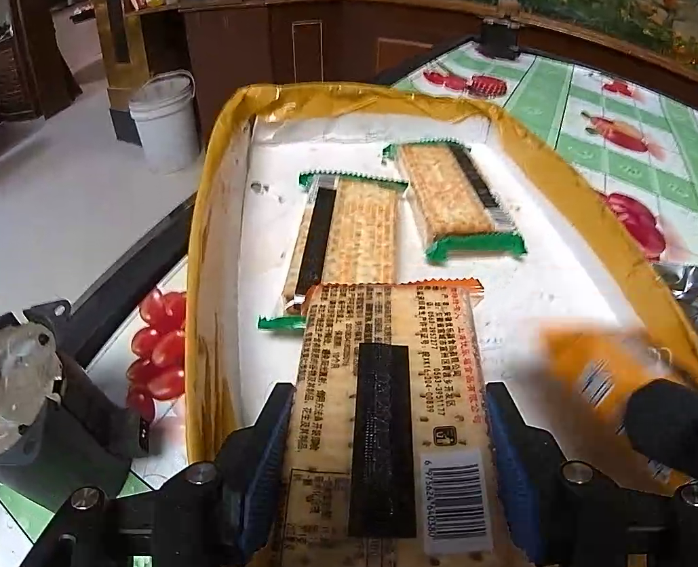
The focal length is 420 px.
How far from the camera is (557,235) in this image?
0.729 feet

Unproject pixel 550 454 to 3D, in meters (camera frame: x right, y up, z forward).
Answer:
(0.044, -0.038, 0.079)

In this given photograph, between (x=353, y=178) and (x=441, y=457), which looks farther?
(x=353, y=178)

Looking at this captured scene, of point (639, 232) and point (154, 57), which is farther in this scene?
point (154, 57)

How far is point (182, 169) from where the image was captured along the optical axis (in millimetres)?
1747

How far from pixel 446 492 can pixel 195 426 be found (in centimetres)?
6.6

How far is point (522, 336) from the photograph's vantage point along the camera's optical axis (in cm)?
17.5

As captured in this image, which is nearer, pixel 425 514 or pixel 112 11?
pixel 425 514

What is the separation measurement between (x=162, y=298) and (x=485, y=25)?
0.548 m

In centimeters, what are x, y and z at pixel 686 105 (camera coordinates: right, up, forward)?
(51.6, 28.2, 44.9)

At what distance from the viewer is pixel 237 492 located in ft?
0.242

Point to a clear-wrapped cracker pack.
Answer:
(382, 415)

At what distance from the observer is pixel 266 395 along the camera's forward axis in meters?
0.153

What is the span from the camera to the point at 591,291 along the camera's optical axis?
0.192 metres

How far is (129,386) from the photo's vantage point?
0.162 metres

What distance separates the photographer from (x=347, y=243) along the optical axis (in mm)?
186

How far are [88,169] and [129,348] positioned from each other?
2186 millimetres

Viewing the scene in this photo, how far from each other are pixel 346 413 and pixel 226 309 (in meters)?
0.077
